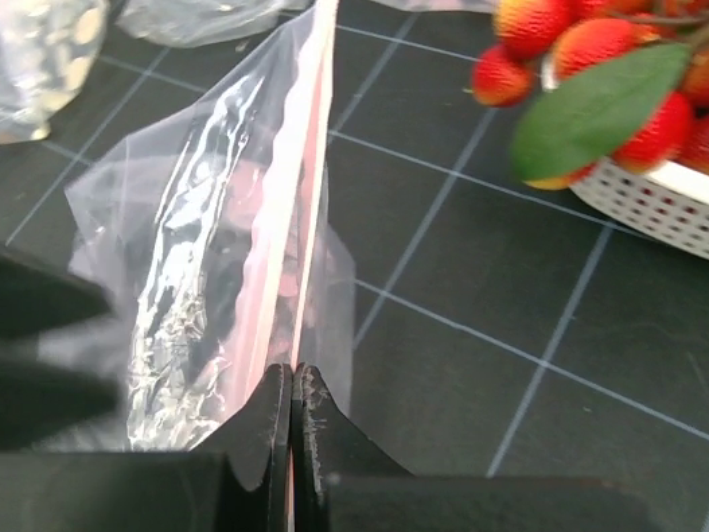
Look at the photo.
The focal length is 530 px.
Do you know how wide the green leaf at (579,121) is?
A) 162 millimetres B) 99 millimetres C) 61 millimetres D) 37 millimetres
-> D
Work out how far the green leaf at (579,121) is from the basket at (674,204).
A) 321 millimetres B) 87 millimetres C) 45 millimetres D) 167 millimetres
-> B
